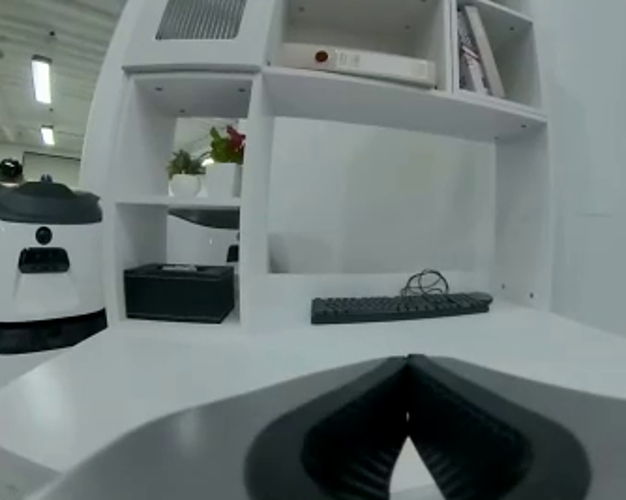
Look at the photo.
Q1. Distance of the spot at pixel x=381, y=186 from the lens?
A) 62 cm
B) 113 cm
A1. B)

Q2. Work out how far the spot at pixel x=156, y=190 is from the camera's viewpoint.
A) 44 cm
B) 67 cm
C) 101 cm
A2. B)

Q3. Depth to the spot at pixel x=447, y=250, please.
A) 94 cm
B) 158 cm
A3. A)

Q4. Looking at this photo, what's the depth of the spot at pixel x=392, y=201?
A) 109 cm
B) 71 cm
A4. A)

